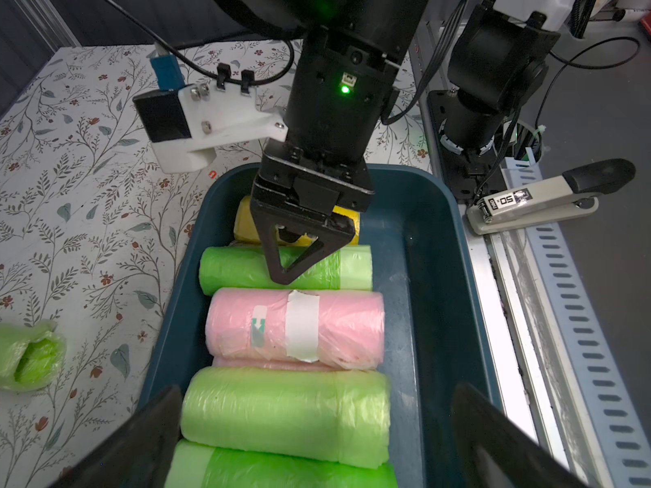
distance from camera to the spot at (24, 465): 23 cm
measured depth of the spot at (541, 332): 28 cm
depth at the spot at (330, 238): 17 cm
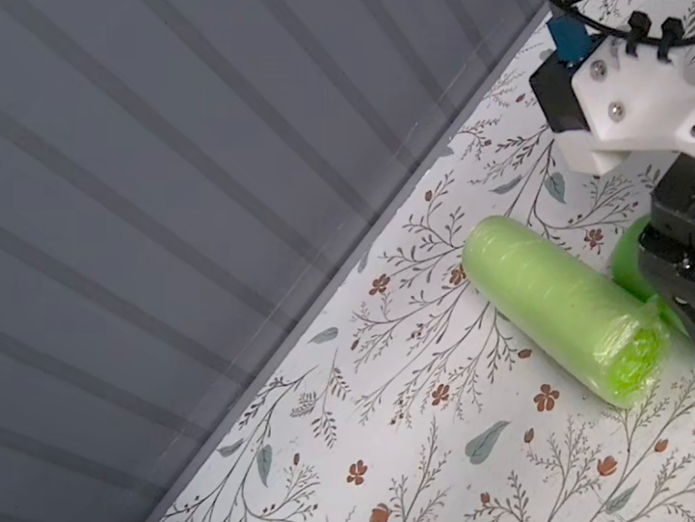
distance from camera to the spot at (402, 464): 41 cm
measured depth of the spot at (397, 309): 49 cm
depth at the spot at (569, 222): 42 cm
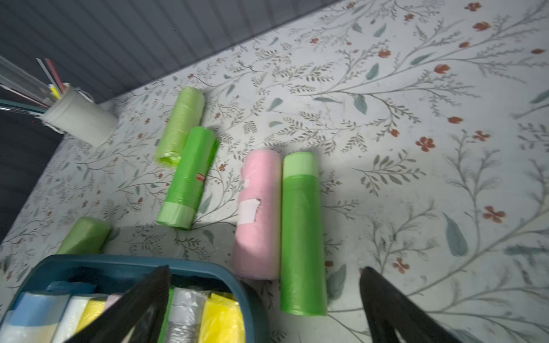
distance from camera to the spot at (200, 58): 52 cm
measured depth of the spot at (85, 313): 23 cm
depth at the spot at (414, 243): 18 cm
